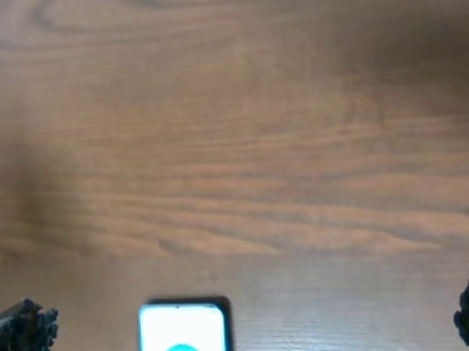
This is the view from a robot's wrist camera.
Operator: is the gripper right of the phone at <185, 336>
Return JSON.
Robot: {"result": true}
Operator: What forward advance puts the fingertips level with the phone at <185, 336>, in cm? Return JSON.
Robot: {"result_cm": 16.3}
